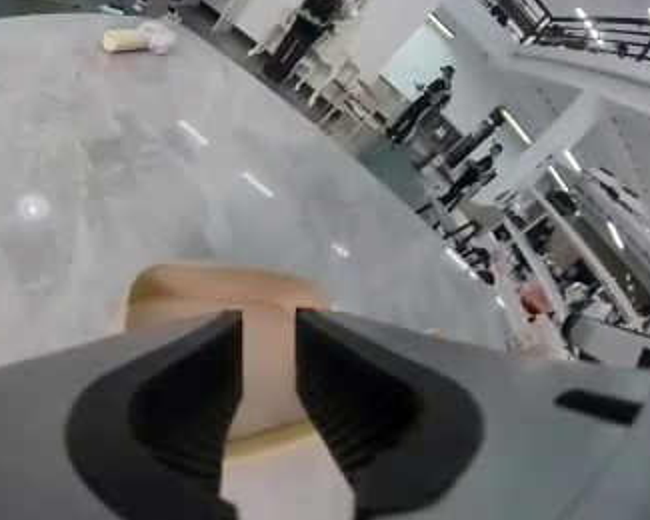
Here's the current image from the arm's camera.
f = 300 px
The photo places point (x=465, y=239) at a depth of 2.49 meters.
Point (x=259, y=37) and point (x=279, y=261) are 4.01 meters apart.
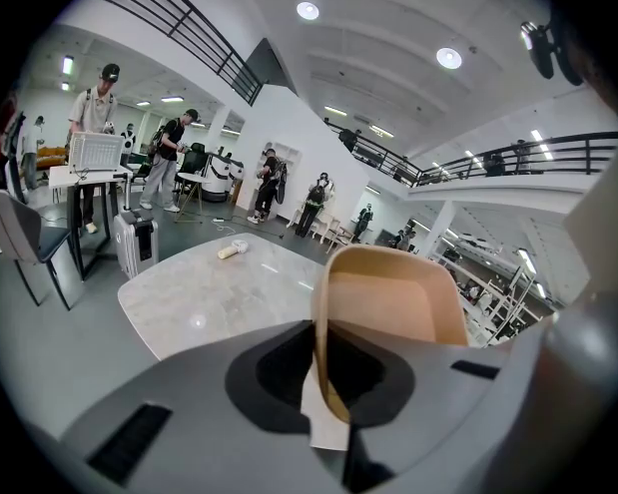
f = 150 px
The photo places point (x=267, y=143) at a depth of 3.55 meters.
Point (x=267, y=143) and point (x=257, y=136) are 0.44 meters apart.
